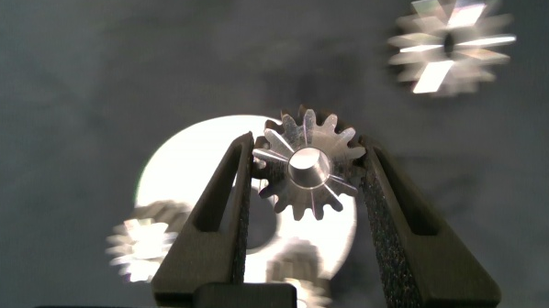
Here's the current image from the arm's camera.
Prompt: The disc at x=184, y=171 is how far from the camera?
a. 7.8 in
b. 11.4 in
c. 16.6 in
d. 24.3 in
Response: a.

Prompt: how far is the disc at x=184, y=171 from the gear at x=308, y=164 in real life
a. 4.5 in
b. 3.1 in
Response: a.

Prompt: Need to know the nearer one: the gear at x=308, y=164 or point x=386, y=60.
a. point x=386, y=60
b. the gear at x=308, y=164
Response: b.

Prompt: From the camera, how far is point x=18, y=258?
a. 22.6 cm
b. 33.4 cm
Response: a.

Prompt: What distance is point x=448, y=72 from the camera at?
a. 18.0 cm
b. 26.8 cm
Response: a.

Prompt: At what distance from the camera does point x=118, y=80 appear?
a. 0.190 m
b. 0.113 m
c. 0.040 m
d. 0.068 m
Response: a.

